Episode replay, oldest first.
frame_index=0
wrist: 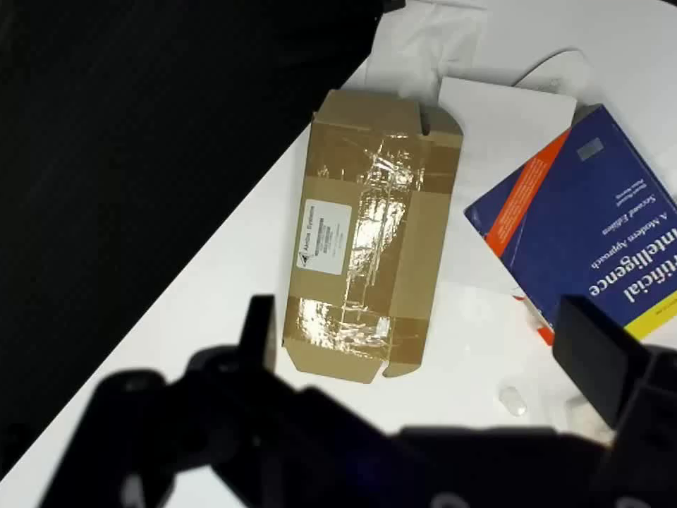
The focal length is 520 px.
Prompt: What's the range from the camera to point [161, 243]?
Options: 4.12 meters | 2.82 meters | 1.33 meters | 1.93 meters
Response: 1.33 meters

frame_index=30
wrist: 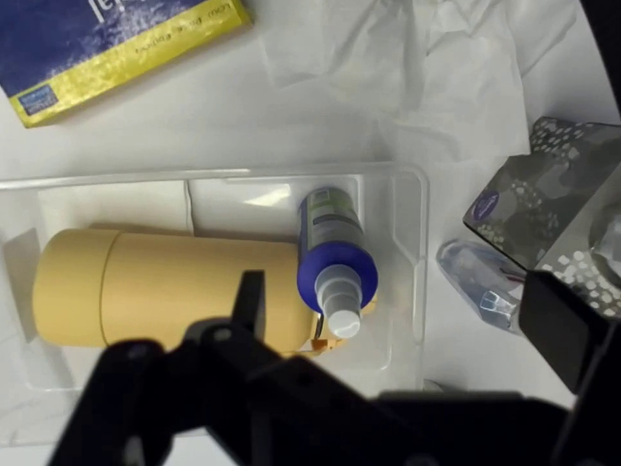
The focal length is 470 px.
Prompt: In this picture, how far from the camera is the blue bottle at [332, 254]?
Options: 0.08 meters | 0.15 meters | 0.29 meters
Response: 0.29 meters

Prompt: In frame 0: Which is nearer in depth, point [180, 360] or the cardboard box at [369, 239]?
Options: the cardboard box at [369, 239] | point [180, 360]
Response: the cardboard box at [369, 239]

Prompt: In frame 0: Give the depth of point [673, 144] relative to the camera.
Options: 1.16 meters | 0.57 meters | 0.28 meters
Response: 0.57 meters

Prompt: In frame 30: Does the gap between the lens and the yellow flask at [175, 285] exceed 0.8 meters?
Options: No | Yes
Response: No

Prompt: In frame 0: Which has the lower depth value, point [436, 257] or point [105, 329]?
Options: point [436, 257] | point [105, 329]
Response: point [436, 257]

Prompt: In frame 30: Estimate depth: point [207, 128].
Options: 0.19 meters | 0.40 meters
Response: 0.40 meters

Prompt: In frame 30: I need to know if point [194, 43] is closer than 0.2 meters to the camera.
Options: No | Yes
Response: No

